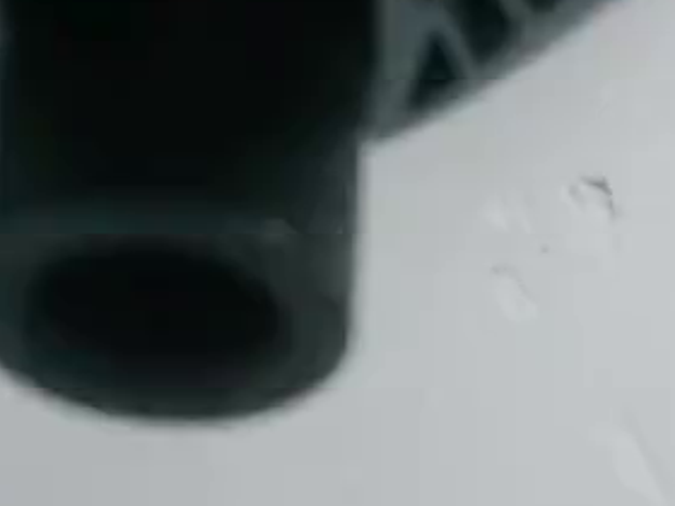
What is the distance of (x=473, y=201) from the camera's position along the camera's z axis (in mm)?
240

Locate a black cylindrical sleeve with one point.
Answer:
[162, 143]

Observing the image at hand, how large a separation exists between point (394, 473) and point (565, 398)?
4.1 cm

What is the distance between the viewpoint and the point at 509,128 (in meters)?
0.24

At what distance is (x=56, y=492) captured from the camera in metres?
0.25

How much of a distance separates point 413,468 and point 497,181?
0.217 feet

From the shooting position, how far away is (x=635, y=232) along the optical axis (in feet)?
0.77

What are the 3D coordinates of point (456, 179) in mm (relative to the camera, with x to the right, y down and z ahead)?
(26, -16, 241)

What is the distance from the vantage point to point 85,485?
0.806 feet

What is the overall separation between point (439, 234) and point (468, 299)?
0.052 feet

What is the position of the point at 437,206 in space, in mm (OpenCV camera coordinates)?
(22, -10, 241)

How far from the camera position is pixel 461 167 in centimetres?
24.1

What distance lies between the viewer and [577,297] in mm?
235

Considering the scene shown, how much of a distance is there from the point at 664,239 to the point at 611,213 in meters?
0.01

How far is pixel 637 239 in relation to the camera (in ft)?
0.77
